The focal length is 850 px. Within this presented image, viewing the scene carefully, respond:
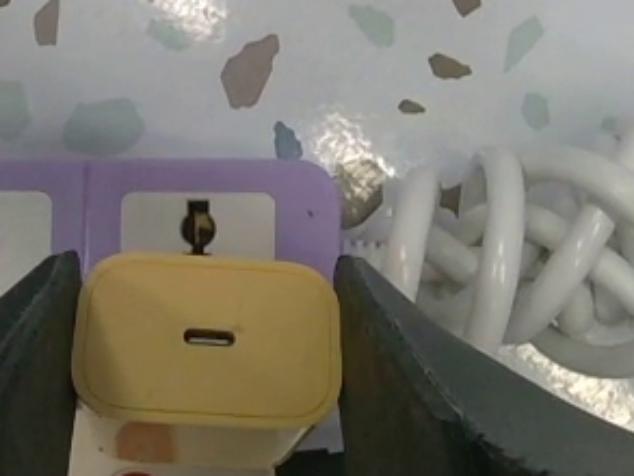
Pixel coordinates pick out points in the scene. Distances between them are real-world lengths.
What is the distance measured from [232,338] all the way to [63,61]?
113mm

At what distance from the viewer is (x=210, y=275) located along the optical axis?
5.40 inches

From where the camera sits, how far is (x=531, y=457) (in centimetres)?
6.7

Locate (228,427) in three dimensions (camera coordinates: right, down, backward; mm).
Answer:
(-14, 29, -133)

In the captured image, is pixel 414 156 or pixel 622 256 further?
pixel 414 156

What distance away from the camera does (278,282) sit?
0.138 metres

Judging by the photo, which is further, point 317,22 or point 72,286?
point 317,22

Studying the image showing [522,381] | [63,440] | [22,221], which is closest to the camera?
[522,381]

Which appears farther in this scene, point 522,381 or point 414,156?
point 414,156

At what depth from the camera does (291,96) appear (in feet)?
0.711

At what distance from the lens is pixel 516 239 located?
0.181m

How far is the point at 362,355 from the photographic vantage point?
12.0 centimetres

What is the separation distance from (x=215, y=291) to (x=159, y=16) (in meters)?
0.106

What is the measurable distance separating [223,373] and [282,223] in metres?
0.057

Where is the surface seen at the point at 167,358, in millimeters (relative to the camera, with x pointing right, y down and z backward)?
(-23, 19, -133)

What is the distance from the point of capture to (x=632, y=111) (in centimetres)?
22.0

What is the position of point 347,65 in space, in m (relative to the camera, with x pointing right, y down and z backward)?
(0.007, -0.044, -0.217)

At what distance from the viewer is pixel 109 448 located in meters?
0.154

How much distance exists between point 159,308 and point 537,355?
11.7cm

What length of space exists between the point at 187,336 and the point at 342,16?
0.113 metres

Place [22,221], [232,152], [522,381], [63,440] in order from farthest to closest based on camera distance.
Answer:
1. [232,152]
2. [22,221]
3. [63,440]
4. [522,381]

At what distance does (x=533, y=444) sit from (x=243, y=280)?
7.2 centimetres

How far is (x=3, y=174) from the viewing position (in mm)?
183
